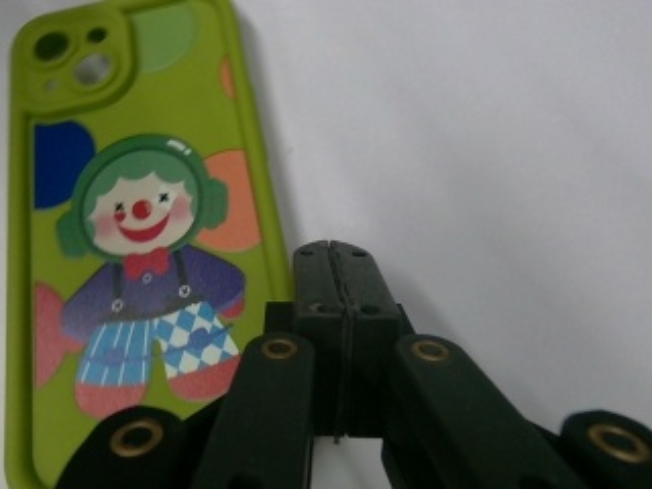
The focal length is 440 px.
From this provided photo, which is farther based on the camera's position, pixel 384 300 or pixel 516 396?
pixel 516 396

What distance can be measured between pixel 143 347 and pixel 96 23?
0.107m

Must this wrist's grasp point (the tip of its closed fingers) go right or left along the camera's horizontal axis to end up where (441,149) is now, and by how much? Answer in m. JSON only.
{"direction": "right", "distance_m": 0.036}

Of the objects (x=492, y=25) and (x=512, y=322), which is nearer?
(x=512, y=322)

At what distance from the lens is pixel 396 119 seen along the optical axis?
5.57 inches

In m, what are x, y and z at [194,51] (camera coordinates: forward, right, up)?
(0.136, -0.041, 0.061)

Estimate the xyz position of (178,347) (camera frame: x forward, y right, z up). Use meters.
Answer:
(0.108, -0.037, -0.026)

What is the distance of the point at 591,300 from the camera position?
0.404 ft

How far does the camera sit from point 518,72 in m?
0.147

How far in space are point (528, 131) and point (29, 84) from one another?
0.509ft

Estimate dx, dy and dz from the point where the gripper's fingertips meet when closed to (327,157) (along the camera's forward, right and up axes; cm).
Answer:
(2.4, 0.2, 3.3)

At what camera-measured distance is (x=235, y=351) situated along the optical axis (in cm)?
10.3

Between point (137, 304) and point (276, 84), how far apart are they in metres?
0.083

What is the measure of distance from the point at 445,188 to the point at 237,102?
6.6cm

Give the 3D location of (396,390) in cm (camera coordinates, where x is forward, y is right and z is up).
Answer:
(6.8, 1.0, -2.2)

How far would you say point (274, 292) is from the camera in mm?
111

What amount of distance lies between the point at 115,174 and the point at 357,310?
8.7 cm

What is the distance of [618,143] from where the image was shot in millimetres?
139

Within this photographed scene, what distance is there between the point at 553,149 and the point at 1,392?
0.566 ft

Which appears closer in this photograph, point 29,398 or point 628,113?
point 29,398

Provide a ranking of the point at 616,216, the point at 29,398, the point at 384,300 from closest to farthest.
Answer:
the point at 384,300, the point at 29,398, the point at 616,216

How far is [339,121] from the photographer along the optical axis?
141 mm

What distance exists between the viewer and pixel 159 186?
0.121m

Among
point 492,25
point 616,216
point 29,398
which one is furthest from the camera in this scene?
point 492,25

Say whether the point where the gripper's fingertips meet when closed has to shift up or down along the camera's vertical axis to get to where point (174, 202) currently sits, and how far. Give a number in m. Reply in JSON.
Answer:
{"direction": "up", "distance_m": 0.018}

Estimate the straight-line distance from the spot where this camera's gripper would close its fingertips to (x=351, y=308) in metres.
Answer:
0.037

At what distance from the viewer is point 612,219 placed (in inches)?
5.15
